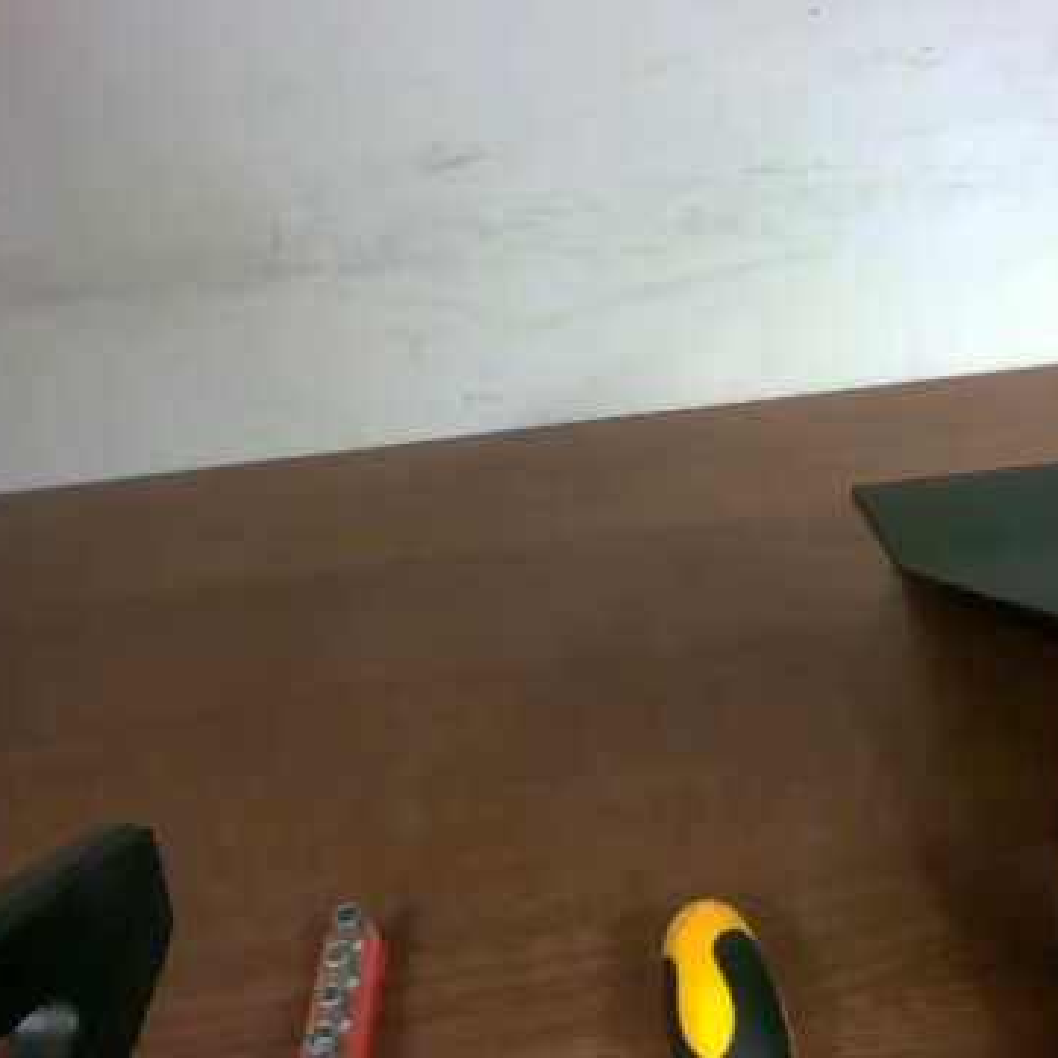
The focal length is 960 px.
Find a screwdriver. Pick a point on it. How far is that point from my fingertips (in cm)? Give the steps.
Where the fingertips would meet: at (614, 869), depth: about 9.5 cm
Screwdriver: at (727, 1015), depth: about 23.2 cm
Ahead = object depth - fingertip depth = 23.2 - 9.5 = 13.7 cm
Right of the fingertips: about 2.6 cm
Down from the fingertips: about 8.4 cm
Straight-line distance = sqrt(ahead^2 + right^2 + down^2) = sqrt(13.7^2 + 2.6^2 + 8.4^2) = 16.3 cm
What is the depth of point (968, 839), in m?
0.310
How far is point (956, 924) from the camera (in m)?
0.283
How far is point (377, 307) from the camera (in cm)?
59.3
